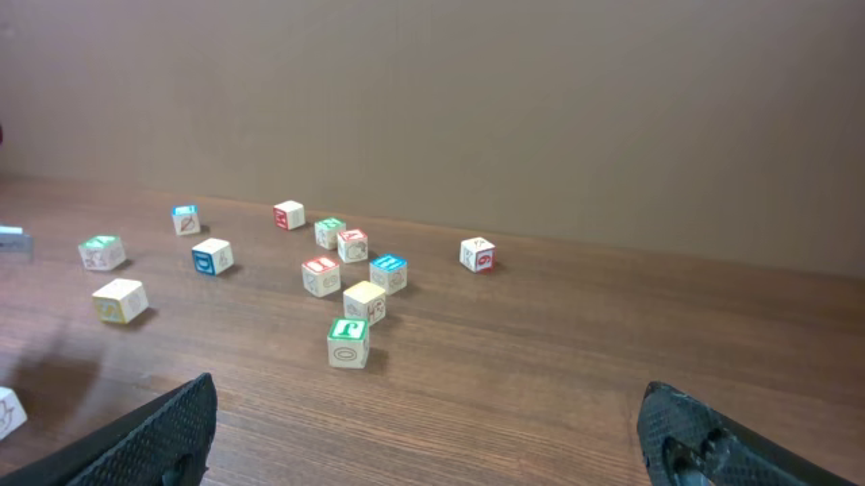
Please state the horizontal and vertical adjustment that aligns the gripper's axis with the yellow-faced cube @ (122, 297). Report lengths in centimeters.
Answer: 28.5 centimetres to the left and 14.3 centimetres down.
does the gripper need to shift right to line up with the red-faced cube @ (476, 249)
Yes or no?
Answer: Yes.
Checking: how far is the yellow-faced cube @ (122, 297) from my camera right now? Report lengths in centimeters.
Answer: About 40.2 centimetres.
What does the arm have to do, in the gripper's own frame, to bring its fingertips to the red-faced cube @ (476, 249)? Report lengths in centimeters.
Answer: 5.4 centimetres to the right, 15.1 centimetres down and 39.5 centimetres forward.
